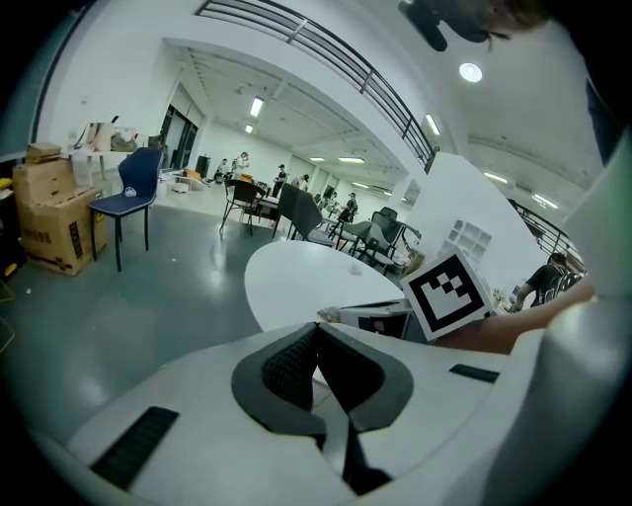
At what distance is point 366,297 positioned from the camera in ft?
1.277

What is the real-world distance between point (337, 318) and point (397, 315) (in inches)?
3.79

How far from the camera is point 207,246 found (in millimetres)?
1357

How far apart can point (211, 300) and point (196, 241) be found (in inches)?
33.45

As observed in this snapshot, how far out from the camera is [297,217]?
157.5 cm

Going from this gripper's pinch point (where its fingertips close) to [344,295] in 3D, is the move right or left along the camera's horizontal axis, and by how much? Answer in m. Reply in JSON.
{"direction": "right", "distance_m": 0.060}

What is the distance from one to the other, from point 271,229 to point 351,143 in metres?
3.529

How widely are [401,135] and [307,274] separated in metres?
4.408

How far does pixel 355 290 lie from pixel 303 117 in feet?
14.899

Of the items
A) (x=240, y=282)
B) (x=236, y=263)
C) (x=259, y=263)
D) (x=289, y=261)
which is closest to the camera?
(x=259, y=263)

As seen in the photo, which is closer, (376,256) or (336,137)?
(376,256)

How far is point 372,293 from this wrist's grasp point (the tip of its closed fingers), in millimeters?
365

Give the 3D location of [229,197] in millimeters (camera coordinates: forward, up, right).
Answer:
(1828, 686, -1194)

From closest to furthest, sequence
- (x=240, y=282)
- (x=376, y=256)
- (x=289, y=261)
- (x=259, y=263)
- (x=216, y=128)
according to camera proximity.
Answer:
(x=259, y=263)
(x=289, y=261)
(x=240, y=282)
(x=376, y=256)
(x=216, y=128)

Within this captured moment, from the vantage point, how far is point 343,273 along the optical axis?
45.6 cm

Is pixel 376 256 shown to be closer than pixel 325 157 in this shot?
Yes

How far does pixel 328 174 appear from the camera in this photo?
5765mm

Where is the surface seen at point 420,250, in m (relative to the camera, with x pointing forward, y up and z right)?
(3.623, -0.099, 2.859)

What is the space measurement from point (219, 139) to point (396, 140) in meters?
5.818

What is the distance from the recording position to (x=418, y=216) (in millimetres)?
3837

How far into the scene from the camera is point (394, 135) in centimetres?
263.0

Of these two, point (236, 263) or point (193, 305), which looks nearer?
point (193, 305)

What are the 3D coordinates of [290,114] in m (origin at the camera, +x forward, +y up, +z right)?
(3.187, 3.574, -0.687)

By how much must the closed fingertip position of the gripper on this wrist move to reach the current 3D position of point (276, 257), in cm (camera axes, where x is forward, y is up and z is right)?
(26.1, 2.7, -10.8)

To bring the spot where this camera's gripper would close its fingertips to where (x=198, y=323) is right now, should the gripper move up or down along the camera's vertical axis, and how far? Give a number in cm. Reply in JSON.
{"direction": "down", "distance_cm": 39.4}

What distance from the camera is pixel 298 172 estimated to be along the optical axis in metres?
5.821

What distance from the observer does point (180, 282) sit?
2.754 feet
